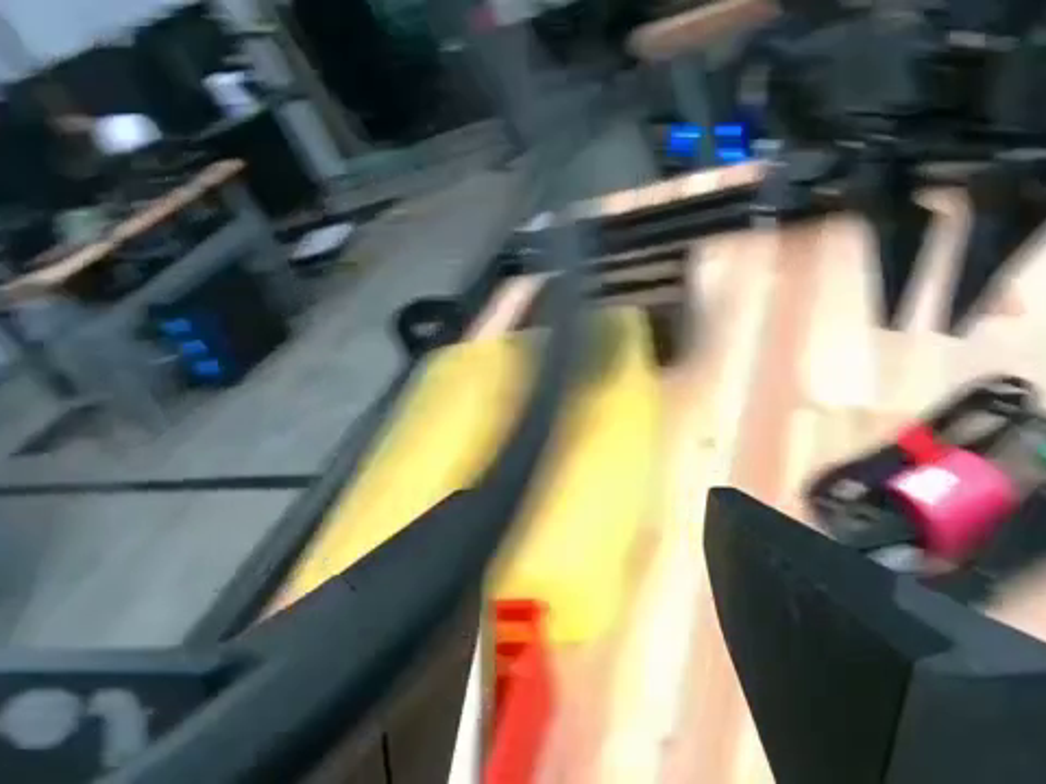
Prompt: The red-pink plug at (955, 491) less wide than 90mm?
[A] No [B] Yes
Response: B

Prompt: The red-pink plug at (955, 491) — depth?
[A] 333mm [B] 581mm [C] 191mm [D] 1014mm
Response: A

